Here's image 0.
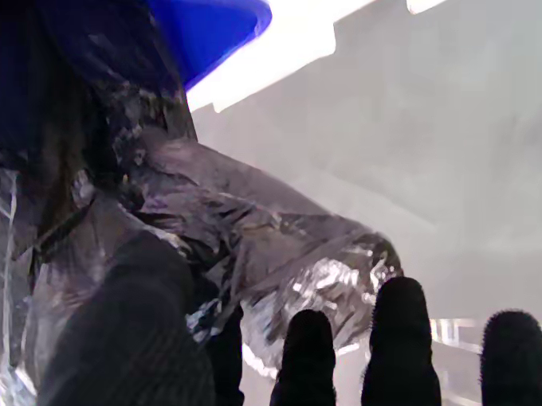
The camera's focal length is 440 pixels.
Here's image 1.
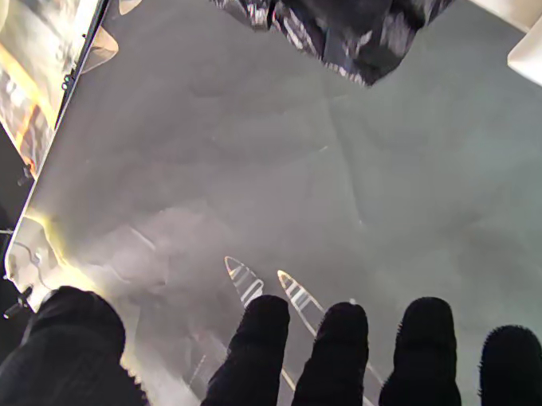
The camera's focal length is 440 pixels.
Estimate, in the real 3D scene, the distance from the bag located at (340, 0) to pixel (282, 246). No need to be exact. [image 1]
About 59 centimetres
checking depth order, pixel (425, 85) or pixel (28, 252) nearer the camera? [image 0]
Pixel (28, 252)
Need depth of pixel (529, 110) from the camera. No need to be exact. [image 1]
About 55 centimetres
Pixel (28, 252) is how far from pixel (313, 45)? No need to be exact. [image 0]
About 64 centimetres
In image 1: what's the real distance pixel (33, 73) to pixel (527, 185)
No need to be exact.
About 180 centimetres
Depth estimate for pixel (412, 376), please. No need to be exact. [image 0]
About 11 centimetres
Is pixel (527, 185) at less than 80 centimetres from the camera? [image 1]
Yes
